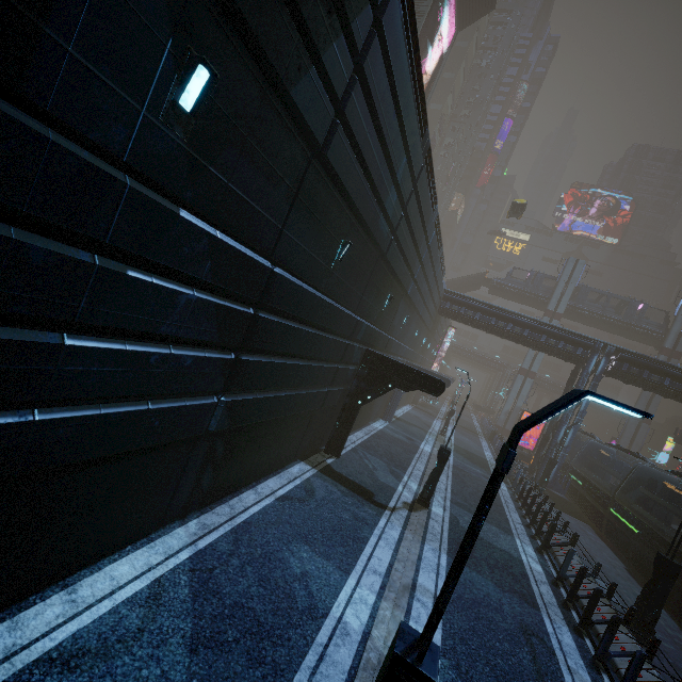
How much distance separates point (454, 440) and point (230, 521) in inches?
1021

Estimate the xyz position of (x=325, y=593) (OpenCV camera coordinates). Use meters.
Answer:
(-0.33, 5.34, 7.23)

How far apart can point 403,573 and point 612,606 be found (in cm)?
692

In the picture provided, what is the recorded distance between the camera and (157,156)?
410 centimetres

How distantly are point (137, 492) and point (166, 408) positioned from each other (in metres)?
1.81

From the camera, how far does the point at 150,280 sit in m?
4.43

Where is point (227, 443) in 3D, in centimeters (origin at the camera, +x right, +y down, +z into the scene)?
(-268, 243, 806)

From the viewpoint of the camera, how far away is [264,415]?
872 cm

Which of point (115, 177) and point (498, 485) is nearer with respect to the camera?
point (498, 485)

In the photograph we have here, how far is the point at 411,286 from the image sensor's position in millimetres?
18047

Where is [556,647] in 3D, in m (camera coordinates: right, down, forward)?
(5.42, 7.70, 8.57)

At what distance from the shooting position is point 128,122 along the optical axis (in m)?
3.70

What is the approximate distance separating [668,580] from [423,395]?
109 ft

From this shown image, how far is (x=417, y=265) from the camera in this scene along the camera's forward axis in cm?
1730

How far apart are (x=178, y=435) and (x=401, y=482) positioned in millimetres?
11697

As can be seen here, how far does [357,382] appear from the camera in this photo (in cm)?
1473

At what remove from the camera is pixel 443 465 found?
1345 centimetres

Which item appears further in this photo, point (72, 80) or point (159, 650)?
point (159, 650)

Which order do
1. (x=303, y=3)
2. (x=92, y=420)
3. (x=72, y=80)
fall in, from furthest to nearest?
1. (x=303, y=3)
2. (x=92, y=420)
3. (x=72, y=80)

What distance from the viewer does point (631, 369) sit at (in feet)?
84.4

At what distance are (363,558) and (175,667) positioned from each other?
5.13 meters

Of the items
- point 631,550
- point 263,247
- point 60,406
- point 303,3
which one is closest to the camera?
point 60,406

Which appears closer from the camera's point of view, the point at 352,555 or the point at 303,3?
the point at 303,3
